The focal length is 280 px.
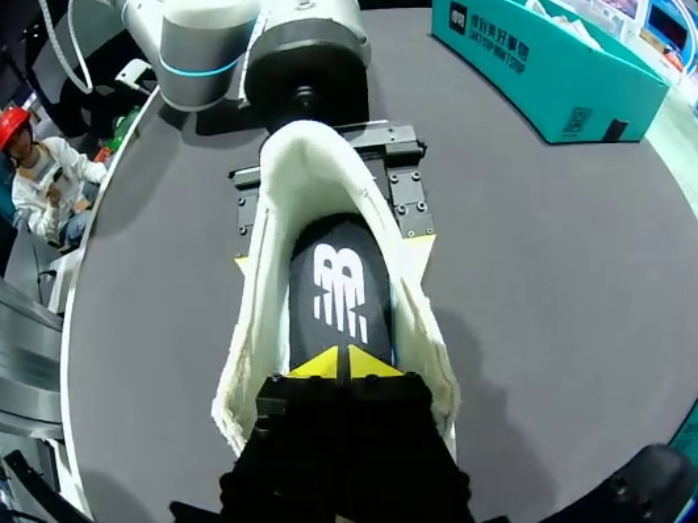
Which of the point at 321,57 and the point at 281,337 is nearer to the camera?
the point at 321,57

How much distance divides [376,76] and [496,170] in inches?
8.75

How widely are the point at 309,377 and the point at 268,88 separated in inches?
5.36

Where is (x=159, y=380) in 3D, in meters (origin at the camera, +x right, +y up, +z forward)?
(-0.159, -0.104, 0.180)

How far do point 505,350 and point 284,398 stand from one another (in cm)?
16.2

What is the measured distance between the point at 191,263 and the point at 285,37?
0.669ft

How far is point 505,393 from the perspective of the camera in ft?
0.514

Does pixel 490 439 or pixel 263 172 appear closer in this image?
pixel 263 172

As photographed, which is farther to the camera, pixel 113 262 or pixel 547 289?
pixel 113 262

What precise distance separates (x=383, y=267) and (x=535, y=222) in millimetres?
162

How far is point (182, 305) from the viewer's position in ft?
0.687

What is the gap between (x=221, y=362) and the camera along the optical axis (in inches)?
7.31

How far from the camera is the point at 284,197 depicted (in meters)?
0.127

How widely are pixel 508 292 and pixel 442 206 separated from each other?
0.297ft

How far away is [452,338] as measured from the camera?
179mm

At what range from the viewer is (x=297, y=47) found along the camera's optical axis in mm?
100

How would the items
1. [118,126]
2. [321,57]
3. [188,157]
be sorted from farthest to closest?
[118,126]
[188,157]
[321,57]

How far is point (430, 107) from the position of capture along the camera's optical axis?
28.9 centimetres

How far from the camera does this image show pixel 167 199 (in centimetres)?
27.0

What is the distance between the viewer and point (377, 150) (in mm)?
162

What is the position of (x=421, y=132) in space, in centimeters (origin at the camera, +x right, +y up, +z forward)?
(7.9, 13.8, 27.0)

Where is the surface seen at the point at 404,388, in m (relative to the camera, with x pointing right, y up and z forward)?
(0.019, -0.043, 0.085)

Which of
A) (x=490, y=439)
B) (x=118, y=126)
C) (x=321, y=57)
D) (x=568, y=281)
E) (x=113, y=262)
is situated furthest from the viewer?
(x=118, y=126)
